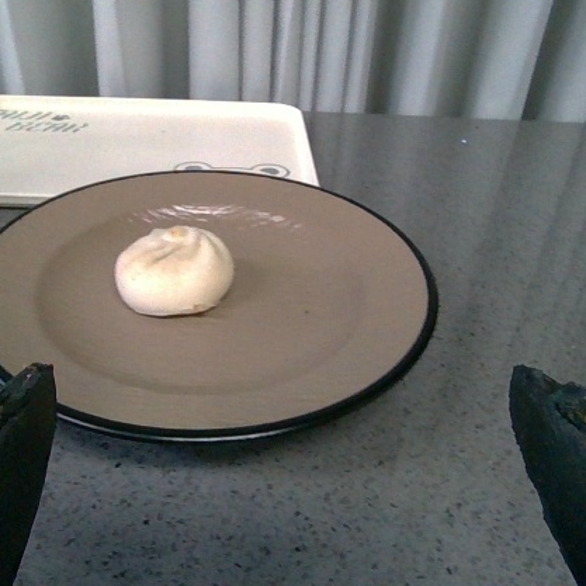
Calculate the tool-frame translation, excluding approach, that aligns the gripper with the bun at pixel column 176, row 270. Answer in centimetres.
Move 3.1 cm to the left and 6.7 cm down.

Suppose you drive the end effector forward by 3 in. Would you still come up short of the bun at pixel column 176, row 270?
yes

